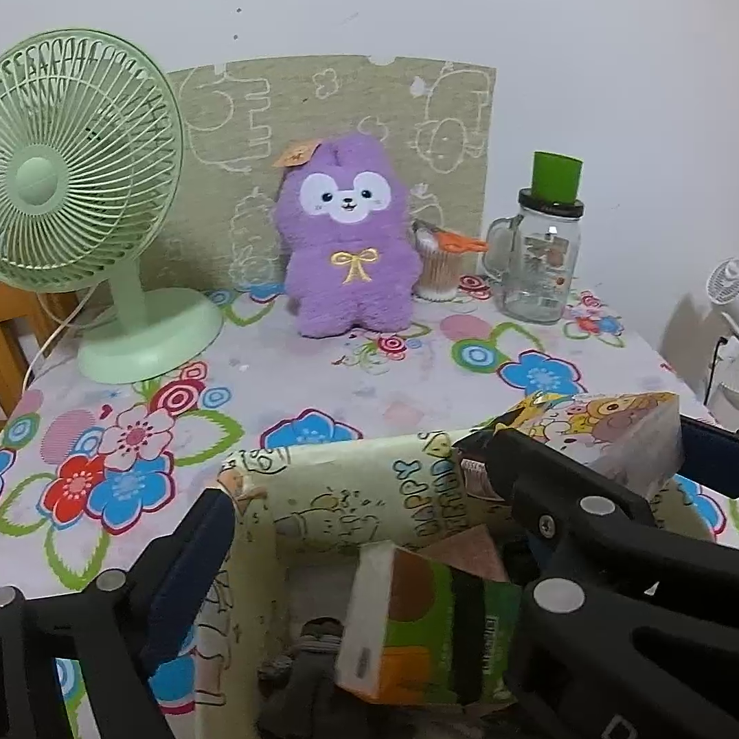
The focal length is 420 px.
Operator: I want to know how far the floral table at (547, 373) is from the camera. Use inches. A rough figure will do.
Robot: 15 in
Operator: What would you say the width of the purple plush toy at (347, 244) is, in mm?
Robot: 133 mm
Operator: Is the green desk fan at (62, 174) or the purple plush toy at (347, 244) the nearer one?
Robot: the green desk fan
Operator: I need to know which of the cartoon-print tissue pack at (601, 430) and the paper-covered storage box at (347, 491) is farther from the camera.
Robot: the paper-covered storage box
